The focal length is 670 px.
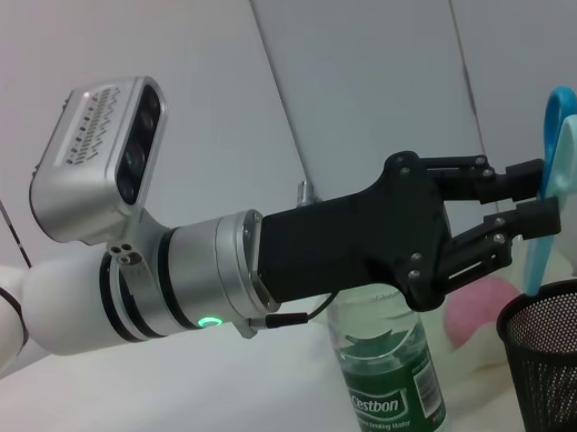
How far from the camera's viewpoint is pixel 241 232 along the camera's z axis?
1.144ft

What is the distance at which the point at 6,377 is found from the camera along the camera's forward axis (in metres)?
0.833

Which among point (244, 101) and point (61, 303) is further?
point (244, 101)

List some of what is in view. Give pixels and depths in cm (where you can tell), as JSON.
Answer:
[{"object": "clear bottle", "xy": [394, 394]}, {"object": "pink peach", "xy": [474, 317], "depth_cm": 52.2}]

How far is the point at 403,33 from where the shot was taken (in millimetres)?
703

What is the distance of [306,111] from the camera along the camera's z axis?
945 mm

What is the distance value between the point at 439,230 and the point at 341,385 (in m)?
0.290

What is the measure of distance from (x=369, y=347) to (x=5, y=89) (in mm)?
601

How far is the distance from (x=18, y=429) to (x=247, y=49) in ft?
1.848

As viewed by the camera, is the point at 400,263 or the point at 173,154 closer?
the point at 400,263

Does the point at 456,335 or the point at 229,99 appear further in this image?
the point at 229,99

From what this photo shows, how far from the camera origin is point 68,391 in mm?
734

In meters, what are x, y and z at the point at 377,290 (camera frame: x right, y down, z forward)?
(0.055, 0.046, 0.411)

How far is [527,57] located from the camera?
0.577 m

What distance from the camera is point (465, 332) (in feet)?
1.712

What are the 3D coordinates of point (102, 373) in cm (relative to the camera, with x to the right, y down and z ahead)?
(-20.5, 17.5, 75.2)

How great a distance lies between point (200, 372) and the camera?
0.677 metres

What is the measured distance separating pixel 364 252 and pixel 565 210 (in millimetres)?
357
